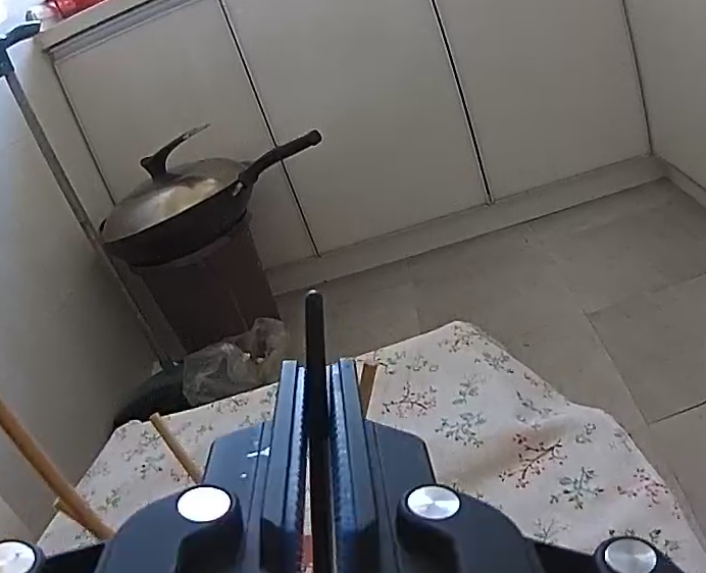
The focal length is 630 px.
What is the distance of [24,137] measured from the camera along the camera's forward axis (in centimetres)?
104.2

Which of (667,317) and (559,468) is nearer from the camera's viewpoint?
(559,468)

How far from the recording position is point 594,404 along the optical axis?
877 millimetres

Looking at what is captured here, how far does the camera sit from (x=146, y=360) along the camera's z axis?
1305 millimetres

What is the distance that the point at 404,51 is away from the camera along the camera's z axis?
1192 mm

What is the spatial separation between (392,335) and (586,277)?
0.39 m

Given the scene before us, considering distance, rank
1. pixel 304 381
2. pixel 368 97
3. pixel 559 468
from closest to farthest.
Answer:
pixel 304 381, pixel 559 468, pixel 368 97

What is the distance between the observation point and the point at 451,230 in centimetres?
139.9

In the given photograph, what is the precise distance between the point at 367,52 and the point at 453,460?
35.87 inches

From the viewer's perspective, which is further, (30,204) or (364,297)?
(364,297)

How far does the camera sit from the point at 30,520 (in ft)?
2.61

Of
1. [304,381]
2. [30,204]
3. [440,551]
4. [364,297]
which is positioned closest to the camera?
[440,551]

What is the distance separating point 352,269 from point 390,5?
1.951 ft

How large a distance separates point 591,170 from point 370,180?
500 millimetres

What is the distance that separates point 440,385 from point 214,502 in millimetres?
555

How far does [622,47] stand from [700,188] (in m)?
0.34

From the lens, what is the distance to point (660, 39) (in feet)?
3.44

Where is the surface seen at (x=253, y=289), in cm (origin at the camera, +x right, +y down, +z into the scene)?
(-19.0, 0.6, 119.9)

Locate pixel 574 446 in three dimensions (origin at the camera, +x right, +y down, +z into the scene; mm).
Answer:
(188, 137, 499)

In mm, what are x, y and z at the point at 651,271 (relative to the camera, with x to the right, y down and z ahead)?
(565, -18, 1097)

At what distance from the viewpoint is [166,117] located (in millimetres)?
1241

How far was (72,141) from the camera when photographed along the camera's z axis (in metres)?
1.22

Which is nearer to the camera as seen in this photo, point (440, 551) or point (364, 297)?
point (440, 551)
